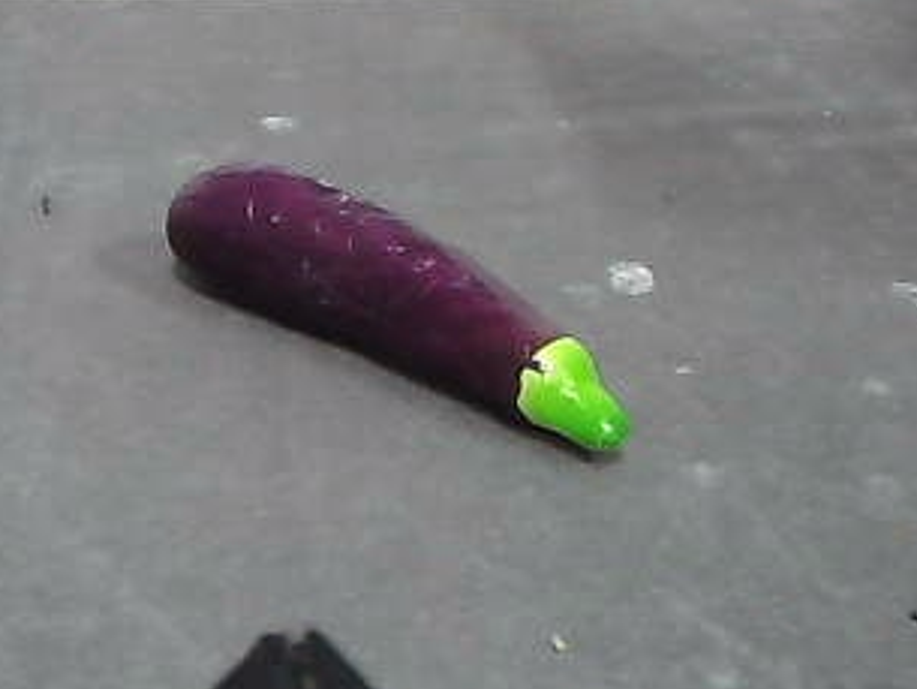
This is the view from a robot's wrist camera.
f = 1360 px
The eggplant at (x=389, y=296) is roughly 4.0 cm across.
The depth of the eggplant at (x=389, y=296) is 39.7 cm.
